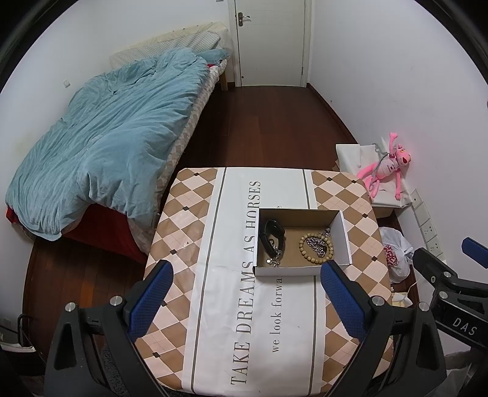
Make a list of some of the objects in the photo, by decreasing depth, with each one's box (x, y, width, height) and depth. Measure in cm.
pillow: [196, 48, 33, 17], 133.4 cm
white plastic bag: [379, 227, 35, 56], 68.5 cm
pink plush toy: [357, 133, 54, 68], 66.6 cm
white cardboard box: [253, 208, 99, 68], 39.9 cm
black wristwatch: [259, 220, 26, 47], 39.6 cm
silver chain: [305, 228, 25, 30], 38.2 cm
wooden bead bracelet: [299, 233, 35, 31], 38.1 cm
silver chain: [267, 239, 16, 28], 37.1 cm

